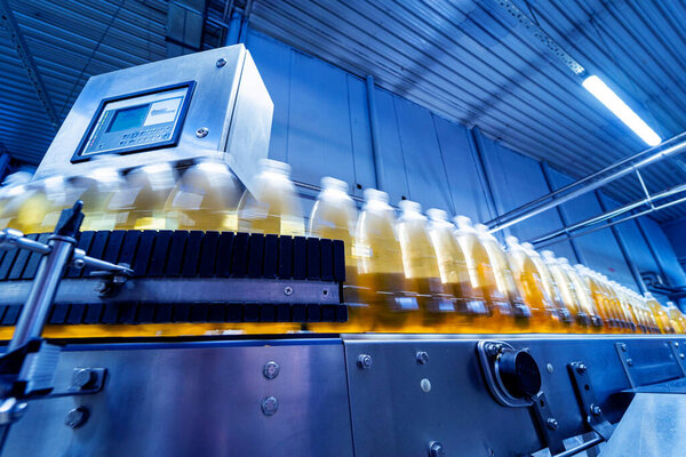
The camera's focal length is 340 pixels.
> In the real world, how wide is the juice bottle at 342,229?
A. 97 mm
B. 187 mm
A. 97 mm
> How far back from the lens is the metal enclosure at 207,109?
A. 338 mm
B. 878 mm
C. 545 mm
C. 545 mm
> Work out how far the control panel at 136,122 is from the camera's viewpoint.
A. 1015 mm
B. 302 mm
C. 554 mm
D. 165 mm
C. 554 mm
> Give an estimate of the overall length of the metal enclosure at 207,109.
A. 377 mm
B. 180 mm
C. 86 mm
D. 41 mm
A. 377 mm
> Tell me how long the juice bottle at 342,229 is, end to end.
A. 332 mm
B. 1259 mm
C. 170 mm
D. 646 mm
A. 332 mm
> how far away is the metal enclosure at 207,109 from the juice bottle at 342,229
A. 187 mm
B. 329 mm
B. 329 mm
